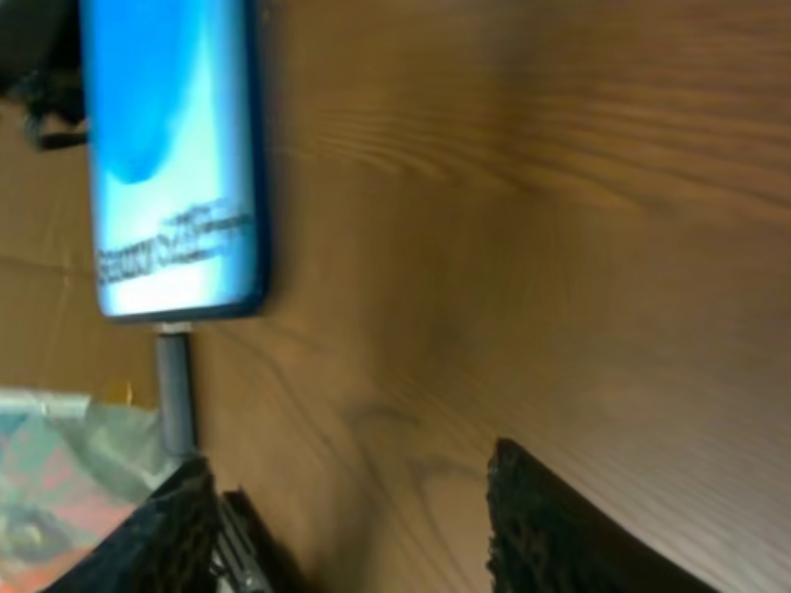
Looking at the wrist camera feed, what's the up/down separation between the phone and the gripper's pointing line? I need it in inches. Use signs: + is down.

-2.8

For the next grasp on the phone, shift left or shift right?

left

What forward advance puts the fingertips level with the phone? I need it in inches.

1.4

